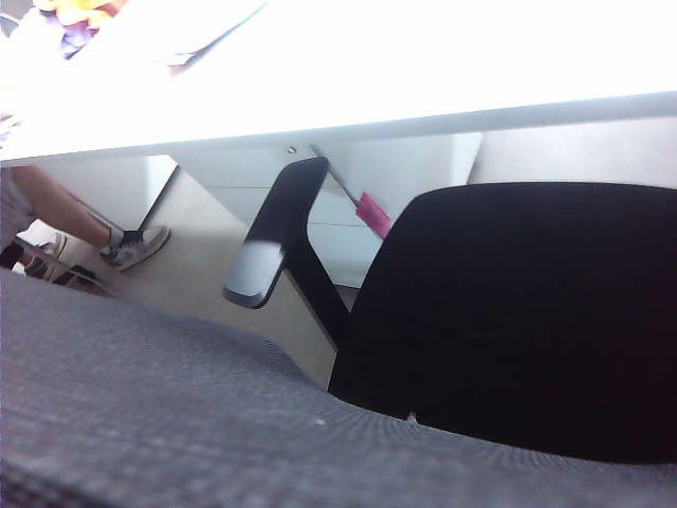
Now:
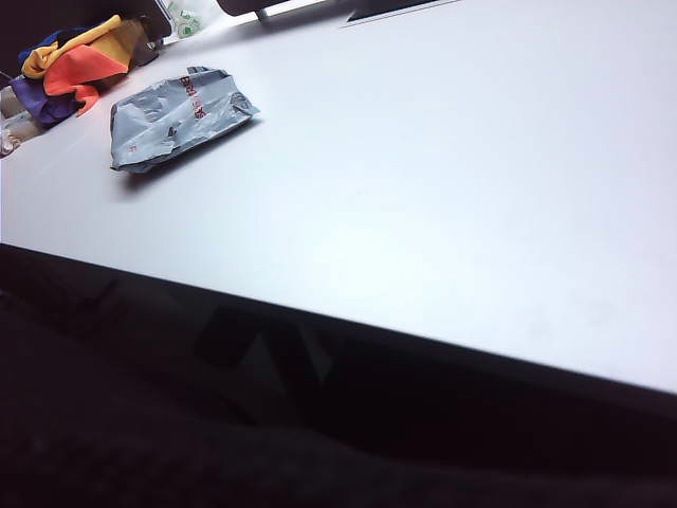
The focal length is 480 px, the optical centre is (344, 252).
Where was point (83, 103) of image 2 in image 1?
[97, 29]
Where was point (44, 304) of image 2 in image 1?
[93, 240]
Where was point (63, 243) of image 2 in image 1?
[124, 137]
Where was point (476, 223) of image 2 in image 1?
[495, 25]
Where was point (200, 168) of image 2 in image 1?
[232, 50]
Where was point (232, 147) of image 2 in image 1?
[258, 25]
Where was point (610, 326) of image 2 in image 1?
[611, 66]
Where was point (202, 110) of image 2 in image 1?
out of view
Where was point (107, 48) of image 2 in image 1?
out of view
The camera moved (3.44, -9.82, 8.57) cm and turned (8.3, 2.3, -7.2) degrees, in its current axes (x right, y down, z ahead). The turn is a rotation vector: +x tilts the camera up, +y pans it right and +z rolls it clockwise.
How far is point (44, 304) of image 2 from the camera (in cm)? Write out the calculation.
In image 1: (93, 240)
Lens distortion: small
Without the rotation = (93, 240) rotated by (-8.3, -2.3, 7.2) degrees = (67, 277)
Parallax in y = 277 - 304 = -27 px
Pixels from centre = 277 - 252 = 25 px
Depth = (focal length * move down - pixels from centre * move ahead) / parallax = (480 * (-9.82) - 25 * 8.57) / (-27) = (-4713.6 - 214.25) / (-27) = -4927.85 / (-27) = 182.5 cm
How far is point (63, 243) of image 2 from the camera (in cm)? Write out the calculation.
In image 1: (124, 137)
Lens distortion: small
Without the rotation = (124, 137) rotated by (-8.3, -2.3, 7.2) degrees = (119, 180)
Parallax in y = 180 - 243 = -63 px
Pixels from centre = 180 - 252 = -72 px
Depth = (focal length * move down - pixels from centre * move ahead) / parallax = (480 * (-9.82) - (-72) * 8.57) / (-63) = (-4713.6 - (-617.04)) / (-63) = -4096.56 / (-63) = 65.0 cm
